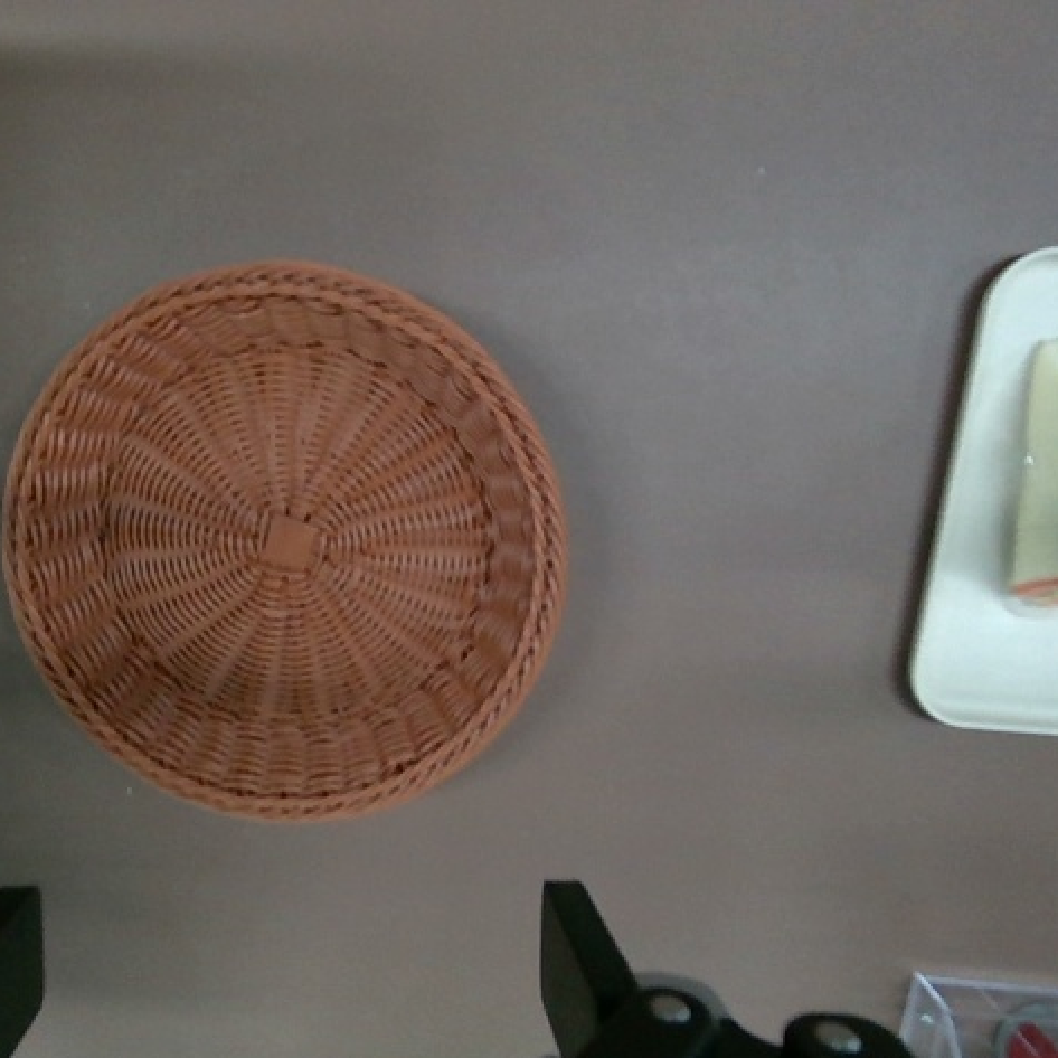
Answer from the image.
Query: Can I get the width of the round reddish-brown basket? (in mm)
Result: 291 mm.
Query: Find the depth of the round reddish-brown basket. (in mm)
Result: 489 mm.
